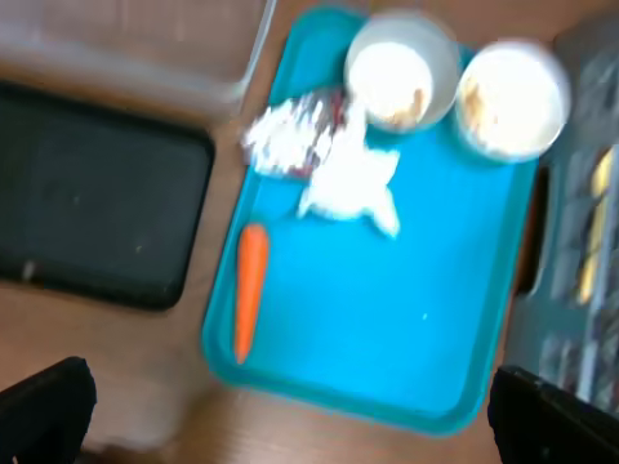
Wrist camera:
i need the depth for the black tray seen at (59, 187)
The black tray seen at (59, 187) sits about 0.412 metres away.
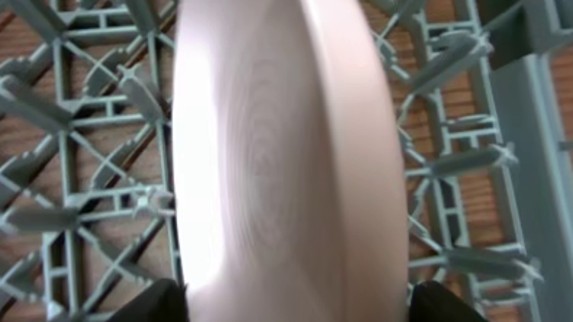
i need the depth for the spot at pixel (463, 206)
The spot at pixel (463, 206) sits about 0.282 metres away.
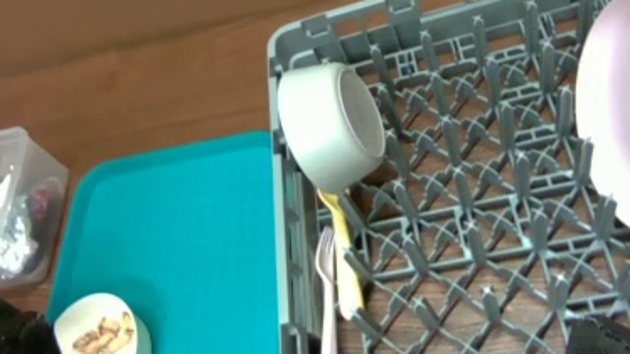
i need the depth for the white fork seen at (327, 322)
The white fork seen at (327, 322) sits about 0.507 metres away.
